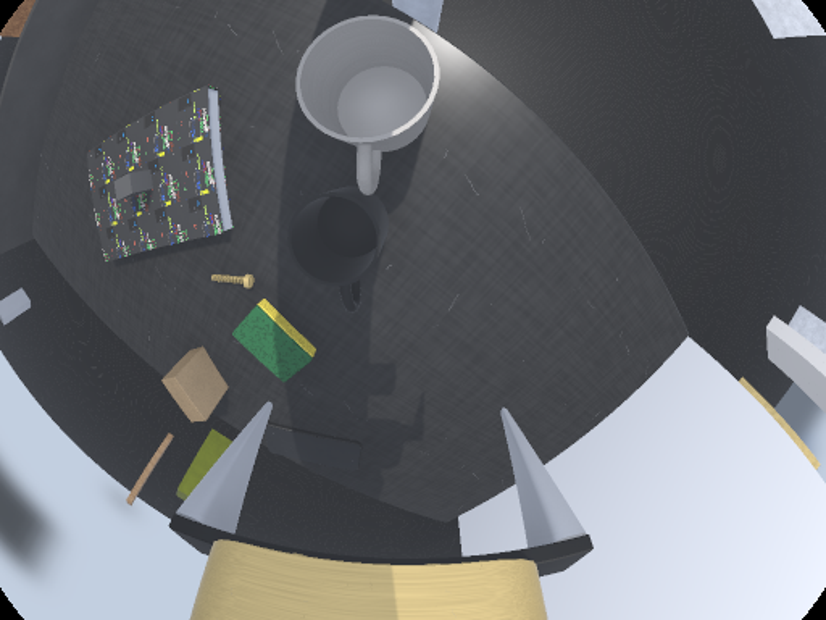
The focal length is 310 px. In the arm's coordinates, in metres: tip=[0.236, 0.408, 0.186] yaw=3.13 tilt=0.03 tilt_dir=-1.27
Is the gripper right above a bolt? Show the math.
Bolt: at (234, 278)
Where the gripper would land: (399, 271)
Gap right in the picture: about -0.183 m
Gap up in the picture: about -0.003 m
Picture right, in the arm's axes = (cos(yaw), sin(yaw)) = (cos(3.13), sin(3.13)) = (-1.000, 0.012)
Picture up, in the arm's axes = (-sin(yaw), cos(yaw)) = (-0.012, -1.000)
Move = gap right * picture right + gap up * picture up = -0.183 * (-1.000, 0.012) + (-0.003) * (-0.012, -1.000) = (0.183, 0.001) m
Goal = tip + move = (0.236, 0.408) + (0.183, 0.001) = (0.419, 0.409) m
Distance to move = sqrt(0.183^2 + 0.001^2) = 0.183 m
Lined up (within 0.02 m)? 0.183 >= 0.02, so no
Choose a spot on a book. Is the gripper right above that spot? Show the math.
Book: at (176, 178)
Where the gripper would land: (399, 271)
Gap right in the picture: about -0.236 m
Gap up in the picture: about 0.116 m
Picture right, in the arm's axes = (cos(yaw), sin(yaw)) = (cos(3.13), sin(3.13)) = (-1.000, 0.012)
Picture up, in the arm's axes = (-sin(yaw), cos(yaw)) = (-0.012, -1.000)
Move = gap right * picture right + gap up * picture up = -0.236 * (-1.000, 0.012) + 0.116 * (-0.012, -1.000) = (0.235, -0.119) m
Goal = tip + move = (0.236, 0.408) + (0.235, -0.119) = (0.471, 0.289) m
Distance to move = sqrt(0.235^2 + (-0.119)^2) = 0.263 m
Lined up (within 0.02 m)? 0.263 >= 0.02, so no
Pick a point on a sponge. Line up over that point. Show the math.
Sponge: at (275, 341)
Where the gripper would land: (399, 271)
Gap right in the picture: about -0.138 m
Gap up in the picture: about -0.073 m
Picture right, in the arm's axes = (cos(yaw), sin(yaw)) = (cos(3.13), sin(3.13)) = (-1.000, 0.012)
Picture up, in the arm's axes = (-sin(yaw), cos(yaw)) = (-0.012, -1.000)
Move = gap right * picture right + gap up * picture up = -0.138 * (-1.000, 0.012) + (-0.073) * (-0.012, -1.000) = (0.139, 0.071) m
Goal = tip + move = (0.236, 0.408) + (0.139, 0.071) = (0.375, 0.479) m
Distance to move = sqrt(0.139^2 + 0.071^2) = 0.156 m
Lined up before moving (within 0.02 m)? 0.156 >= 0.02, so no
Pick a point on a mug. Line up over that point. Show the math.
Mug: at (368, 87)
Where the gripper would land: (399, 271)
Gap right in the picture: about -0.031 m
Gap up in the picture: about 0.181 m
Picture right, in the arm's axes = (cos(yaw), sin(yaw)) = (cos(3.13), sin(3.13)) = (-1.000, 0.012)
Picture up, in the arm's axes = (-sin(yaw), cos(yaw)) = (-0.012, -1.000)
Move = gap right * picture right + gap up * picture up = -0.031 * (-1.000, 0.012) + 0.181 * (-0.012, -1.000) = (0.029, -0.181) m
Goal = tip + move = (0.236, 0.408) + (0.029, -0.181) = (0.265, 0.227) m
Distance to move = sqrt(0.029^2 + (-0.181)^2) = 0.183 m
Lined up before moving (within 0.02 m)? 0.183 >= 0.02, so no
